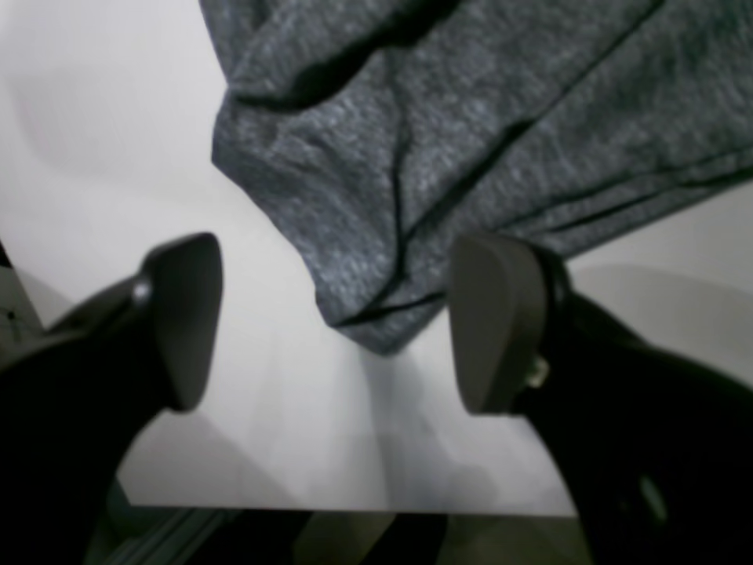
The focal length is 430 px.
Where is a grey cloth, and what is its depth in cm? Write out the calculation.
Pixel: (431, 120)
Edge pixels: (228, 176), (733, 176)
Span in pixels = 733 - 228 = 505 px
Physical span: about 17.8 cm
Distance from the camera = focal length * physical span / span in pixels = 430 * 17.8 / 505 = 15.2 cm
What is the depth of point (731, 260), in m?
0.115
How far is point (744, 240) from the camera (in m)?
0.112
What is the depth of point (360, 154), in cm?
16.0
